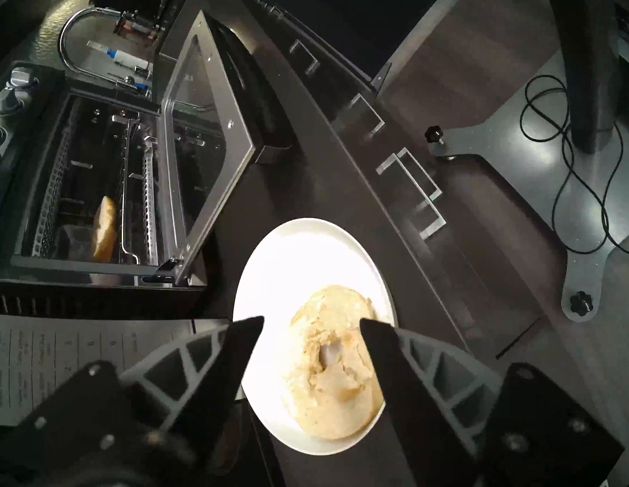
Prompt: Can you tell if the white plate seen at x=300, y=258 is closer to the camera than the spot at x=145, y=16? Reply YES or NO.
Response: YES

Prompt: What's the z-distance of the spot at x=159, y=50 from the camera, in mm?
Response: 1132

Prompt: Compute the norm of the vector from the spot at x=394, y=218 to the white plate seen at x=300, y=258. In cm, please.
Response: 8.9

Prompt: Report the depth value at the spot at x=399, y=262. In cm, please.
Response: 19.1

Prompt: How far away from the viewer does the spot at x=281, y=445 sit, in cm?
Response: 24.0

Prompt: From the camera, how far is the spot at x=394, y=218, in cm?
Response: 20.5

